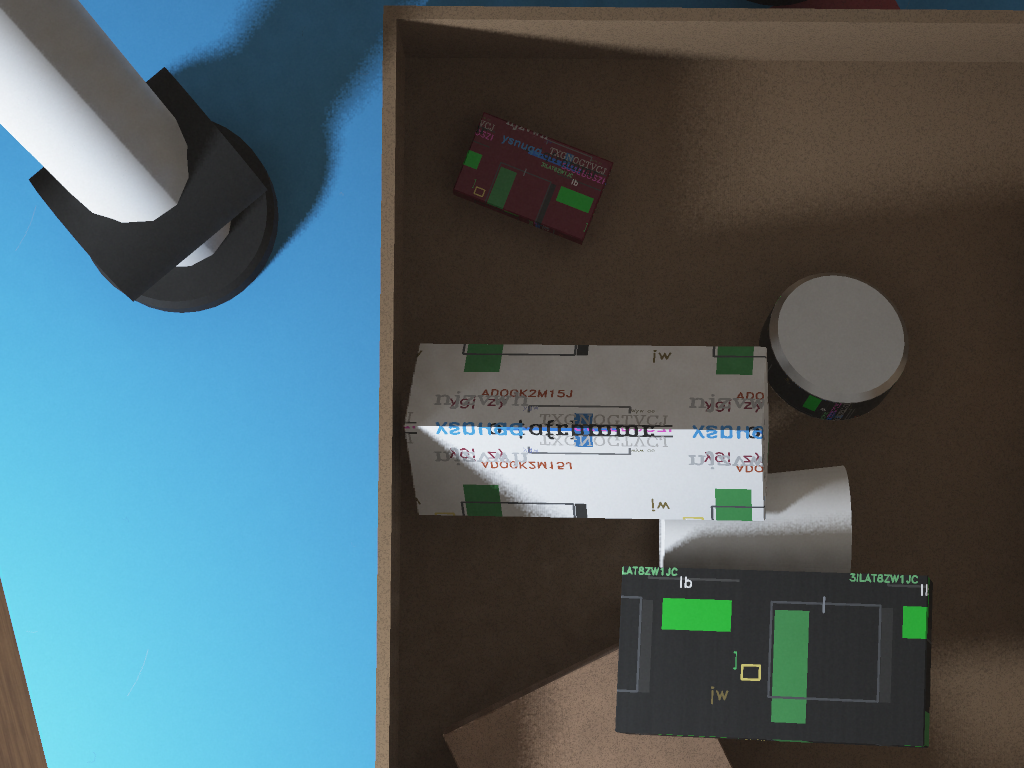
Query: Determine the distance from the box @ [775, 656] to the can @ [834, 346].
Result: 0.6 ft
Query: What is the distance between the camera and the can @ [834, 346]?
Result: 4.9 ft
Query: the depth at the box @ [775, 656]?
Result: 4.7 ft
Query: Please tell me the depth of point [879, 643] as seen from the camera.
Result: 4.6 ft
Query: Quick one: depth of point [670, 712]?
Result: 4.7 ft
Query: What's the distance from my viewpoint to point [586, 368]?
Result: 4.8 ft
